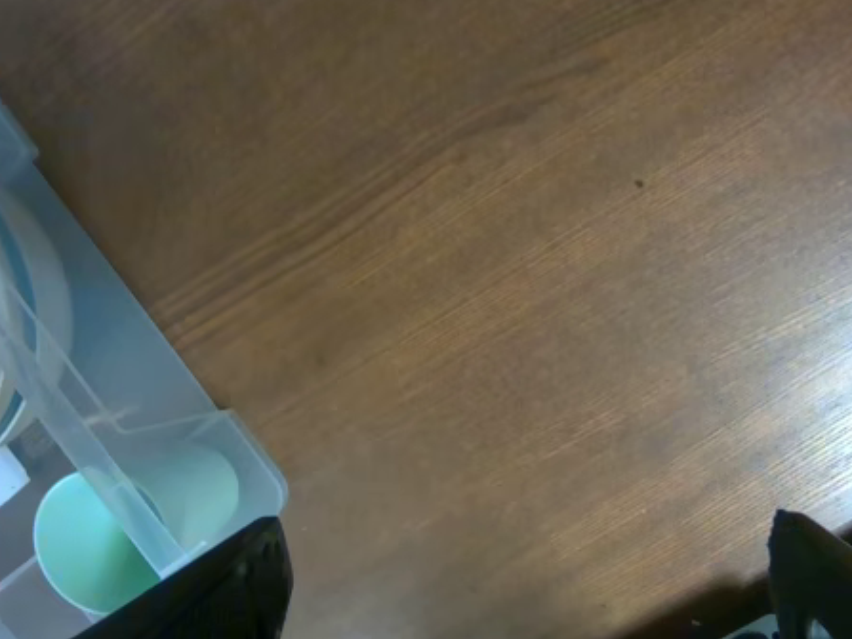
Question: Would the test x > width / 2 evaluate to true for the container near [73, 313]?
Answer: no

Question: To find the container near [73, 313] in a copy of this photo rotated 180 degrees, should you look on the right or left?
Answer: right

